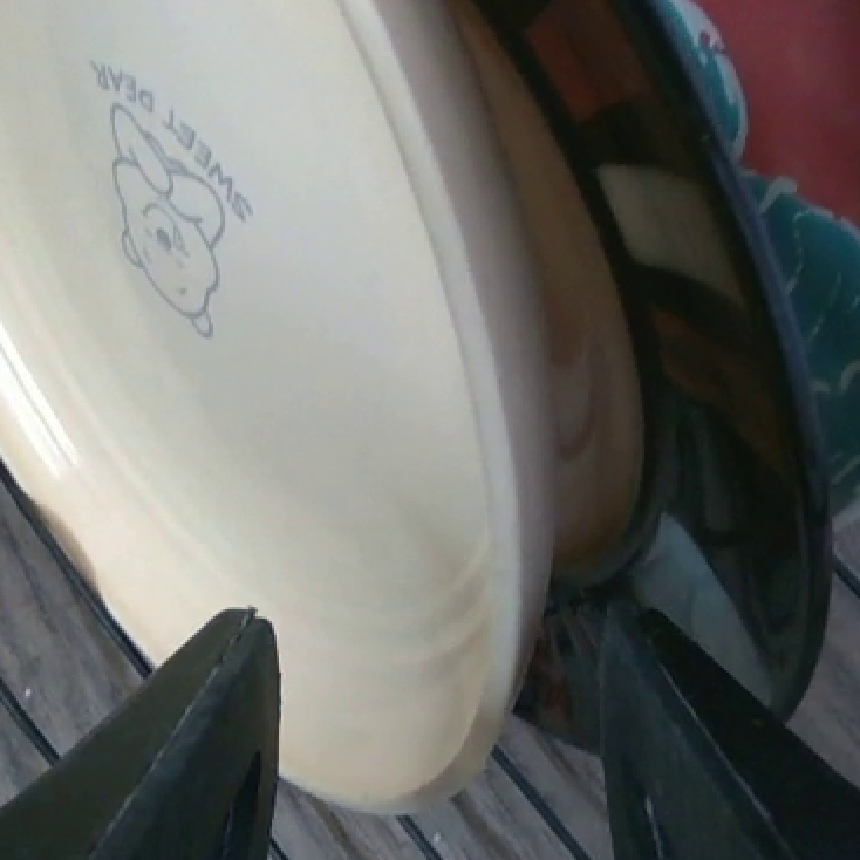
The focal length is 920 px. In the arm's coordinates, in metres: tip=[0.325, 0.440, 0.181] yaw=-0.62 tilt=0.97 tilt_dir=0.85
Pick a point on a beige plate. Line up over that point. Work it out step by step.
Beige plate: at (151, 76)
Spot straight below the gripper: (344, 780)
Error right in the picture ≈ -0.045 m
Error up in the picture ≈ 0.089 m
Picture right, in the arm's axes = (cos(yaw), sin(yaw)) = (cos(-0.62), sin(-0.62)) = (0.814, -0.581)
Picture up, in the arm's axes = (-sin(yaw), cos(yaw)) = (0.581, 0.814)
Move = error right * picture right + error up * picture up = -0.045 * (0.814, -0.581) + 0.089 * (0.581, 0.814) = (0.015, 0.099) m
Goal = tip + move = (0.325, 0.440) + (0.015, 0.099) = (0.340, 0.539) m
Distance to move = sqrt(0.015^2 + 0.099^2) = 0.100 m
Lined up to begin with (within 0.02 m)? 0.100 >= 0.02, so no
